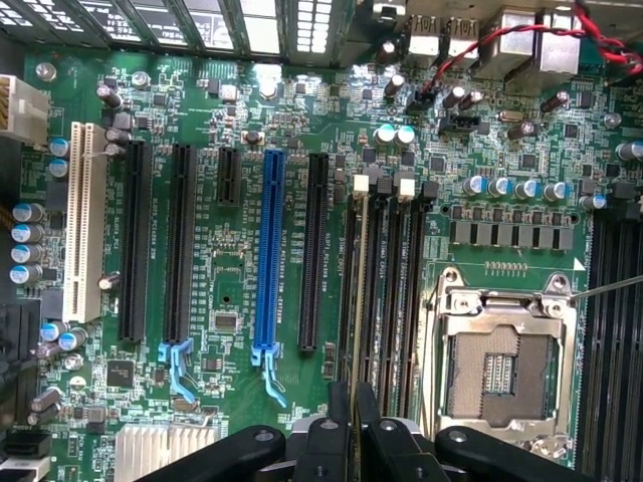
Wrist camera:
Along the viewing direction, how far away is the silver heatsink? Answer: Approximately 18.0 centimeters.
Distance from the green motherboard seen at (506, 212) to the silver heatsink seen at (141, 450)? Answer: Approximately 20.8 centimeters.
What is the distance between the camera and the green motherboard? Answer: Approximately 19.5 centimeters.
